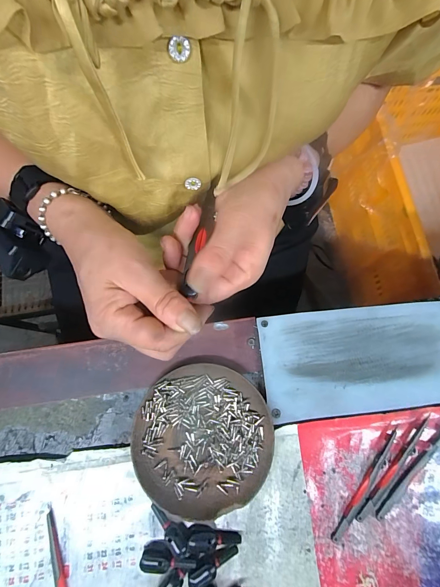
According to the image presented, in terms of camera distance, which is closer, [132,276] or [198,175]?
[132,276]

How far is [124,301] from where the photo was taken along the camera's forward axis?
20.0cm

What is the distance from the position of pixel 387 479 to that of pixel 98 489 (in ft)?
0.80

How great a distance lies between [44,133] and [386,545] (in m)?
0.40

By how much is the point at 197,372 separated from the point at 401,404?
0.616 ft

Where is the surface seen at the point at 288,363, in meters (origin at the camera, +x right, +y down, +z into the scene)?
(0.062, 0.063, 0.271)

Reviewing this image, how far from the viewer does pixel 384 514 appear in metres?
0.25

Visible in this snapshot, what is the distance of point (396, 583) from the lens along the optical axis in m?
0.24

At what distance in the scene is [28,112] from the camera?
6.53 inches

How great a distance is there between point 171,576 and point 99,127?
32.5 cm

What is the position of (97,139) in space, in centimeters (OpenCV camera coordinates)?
(-7.6, -9.6, 18.6)

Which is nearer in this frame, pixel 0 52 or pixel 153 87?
pixel 0 52

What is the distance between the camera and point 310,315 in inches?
11.01

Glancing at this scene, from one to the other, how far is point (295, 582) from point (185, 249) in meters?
0.28

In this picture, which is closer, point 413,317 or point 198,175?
point 198,175

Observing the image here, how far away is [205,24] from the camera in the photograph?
0.15 m

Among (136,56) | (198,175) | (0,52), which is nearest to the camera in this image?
(0,52)

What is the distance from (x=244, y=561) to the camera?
0.24m

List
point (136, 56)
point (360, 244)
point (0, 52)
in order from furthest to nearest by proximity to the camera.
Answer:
point (360, 244), point (136, 56), point (0, 52)

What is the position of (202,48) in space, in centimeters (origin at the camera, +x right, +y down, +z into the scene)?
(-1.0, -14.0, 17.1)

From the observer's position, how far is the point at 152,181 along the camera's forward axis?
0.725 ft

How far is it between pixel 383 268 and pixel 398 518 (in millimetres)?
456

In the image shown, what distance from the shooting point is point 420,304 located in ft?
0.95
